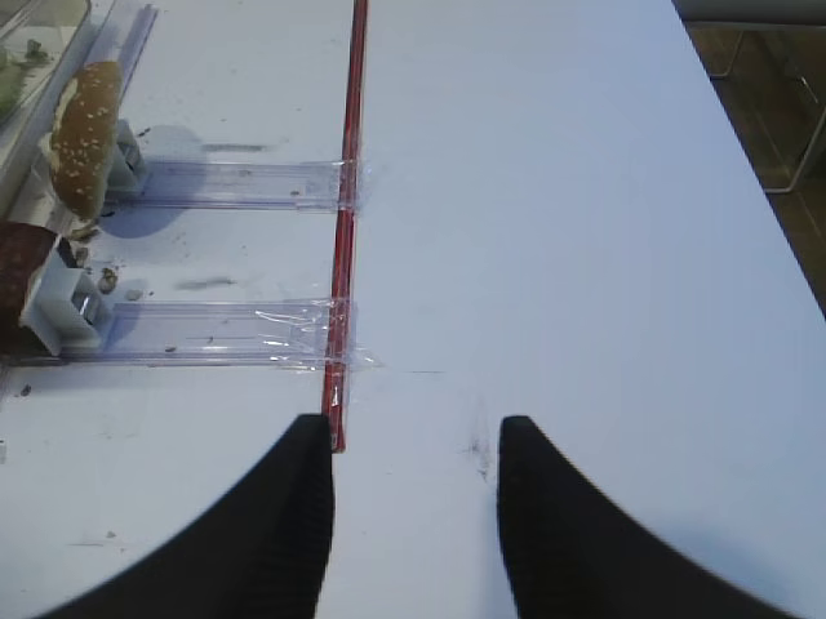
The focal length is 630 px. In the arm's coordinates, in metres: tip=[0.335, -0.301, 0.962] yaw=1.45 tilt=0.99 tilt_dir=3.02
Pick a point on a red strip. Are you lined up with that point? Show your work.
Red strip: pixel (333, 392)
Where the gripper would land if lowered vertically: (414, 610)
Gap right in the image: about -0.041 m
Gap up in the image: about 0.097 m
Image right, in the arm's axes = (cos(yaw), sin(yaw)) = (cos(1.45), sin(1.45)) = (0.121, 0.993)
Image up, in the arm's axes = (-sin(yaw), cos(yaw)) = (-0.993, 0.121)
Move = gap right * image right + gap up * image up = -0.041 * (0.121, 0.993) + 0.097 * (-0.993, 0.121) = (-0.101, -0.029) m
Target = tip + move = (0.335, -0.301) + (-0.101, -0.029) = (0.234, -0.330) m
Length of the move = sqrt((-0.101)^2 + (-0.029)^2) = 0.105 m
Lined up (within 0.02 m)? 0.105 >= 0.02, so no
